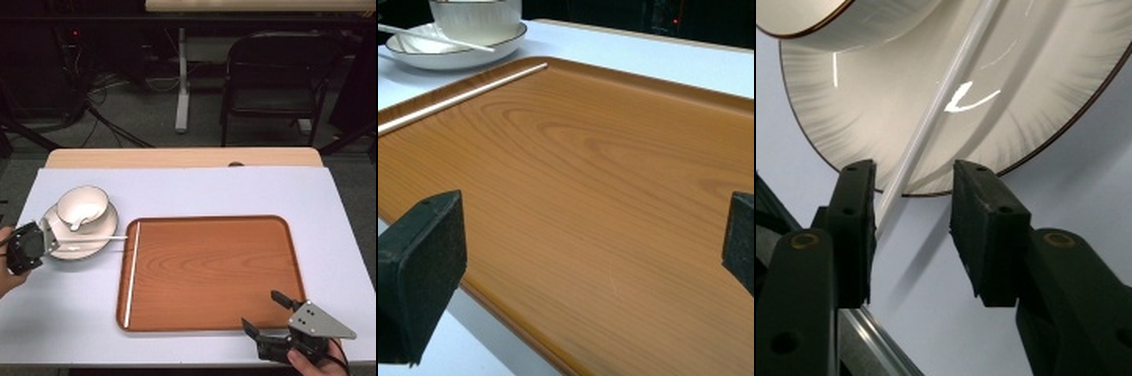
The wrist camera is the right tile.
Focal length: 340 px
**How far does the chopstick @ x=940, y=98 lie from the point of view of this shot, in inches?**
6.5 inches.

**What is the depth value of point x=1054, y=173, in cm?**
14.7 centimeters.

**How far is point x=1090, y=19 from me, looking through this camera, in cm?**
13.2 centimeters.

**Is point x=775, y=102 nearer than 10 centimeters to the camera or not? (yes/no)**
No.

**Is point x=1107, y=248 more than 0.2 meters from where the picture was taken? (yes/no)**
No.

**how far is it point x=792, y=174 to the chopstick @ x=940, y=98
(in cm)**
12.8 centimeters.

